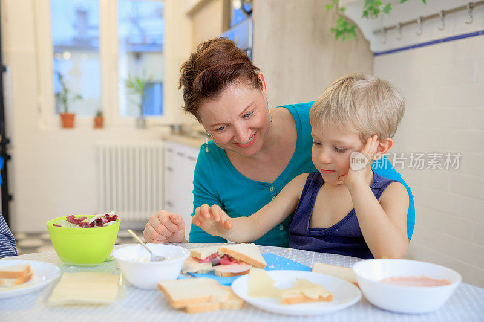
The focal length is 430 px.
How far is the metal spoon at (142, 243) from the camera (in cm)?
94.6
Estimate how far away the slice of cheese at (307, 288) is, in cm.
77.7
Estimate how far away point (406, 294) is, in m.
0.788
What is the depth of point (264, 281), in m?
0.827
